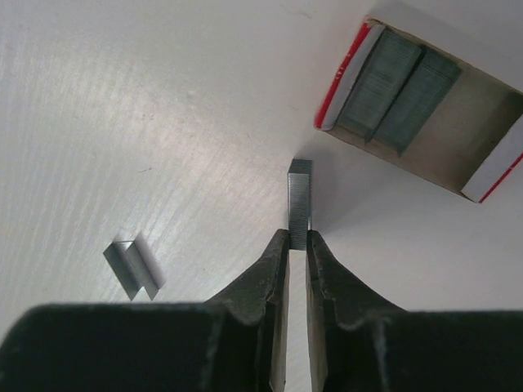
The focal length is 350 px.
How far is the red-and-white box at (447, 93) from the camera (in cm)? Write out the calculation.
Real span ≈ 4.6 cm
Opposite edges: (409, 171), (474, 40)
Span in the image = √((474 − 409)² + (171 − 40)²) = 146 px
Depth = focal length × real span ÷ span in the image = 350 × 4.6 ÷ 146 = 11.0 cm
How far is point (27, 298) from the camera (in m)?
0.201
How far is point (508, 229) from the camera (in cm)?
14.3
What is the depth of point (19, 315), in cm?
21.0
